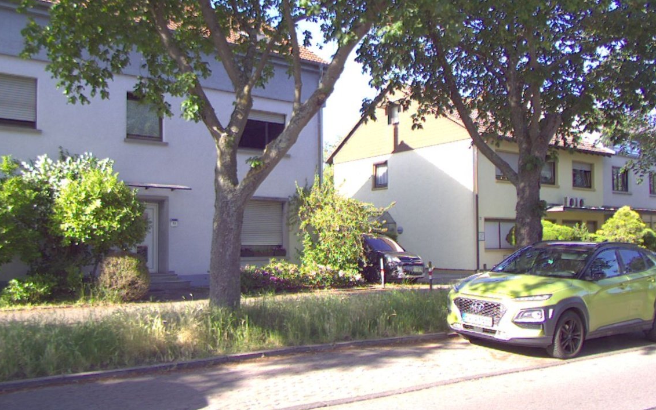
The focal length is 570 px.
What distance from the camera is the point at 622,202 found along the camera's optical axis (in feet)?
95.6

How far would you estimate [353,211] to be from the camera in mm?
18892

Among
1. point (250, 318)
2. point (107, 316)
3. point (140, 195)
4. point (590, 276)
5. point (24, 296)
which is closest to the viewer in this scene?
point (107, 316)

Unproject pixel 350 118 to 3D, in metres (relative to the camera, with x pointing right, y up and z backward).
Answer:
(1.11, 4.47, -31.29)

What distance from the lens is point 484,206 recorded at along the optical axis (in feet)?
87.0

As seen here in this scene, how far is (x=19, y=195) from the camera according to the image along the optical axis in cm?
1240

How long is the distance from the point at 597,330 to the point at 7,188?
1193 centimetres

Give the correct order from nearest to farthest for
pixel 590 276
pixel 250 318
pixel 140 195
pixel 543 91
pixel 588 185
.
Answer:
pixel 250 318 → pixel 590 276 → pixel 543 91 → pixel 140 195 → pixel 588 185

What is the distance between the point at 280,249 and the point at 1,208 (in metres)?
9.39

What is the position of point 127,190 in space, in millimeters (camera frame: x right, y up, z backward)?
(-4736, 331, -13048)

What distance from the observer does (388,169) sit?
29.4 m

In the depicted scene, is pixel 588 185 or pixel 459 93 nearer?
pixel 459 93

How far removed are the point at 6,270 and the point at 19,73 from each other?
4.94 metres

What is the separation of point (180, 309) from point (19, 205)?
247 inches

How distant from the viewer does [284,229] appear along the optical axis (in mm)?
19161

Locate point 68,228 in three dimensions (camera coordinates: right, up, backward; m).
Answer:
(-5.77, -0.49, -12.09)

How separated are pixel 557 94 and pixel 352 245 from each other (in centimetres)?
801

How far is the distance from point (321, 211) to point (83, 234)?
8.00 m

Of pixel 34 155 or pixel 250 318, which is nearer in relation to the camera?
pixel 250 318

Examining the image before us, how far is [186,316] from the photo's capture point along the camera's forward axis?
7.66 m

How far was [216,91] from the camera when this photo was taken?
58.4 feet

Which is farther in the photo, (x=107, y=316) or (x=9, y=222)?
(x=9, y=222)

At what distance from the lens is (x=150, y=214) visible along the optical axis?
1641cm
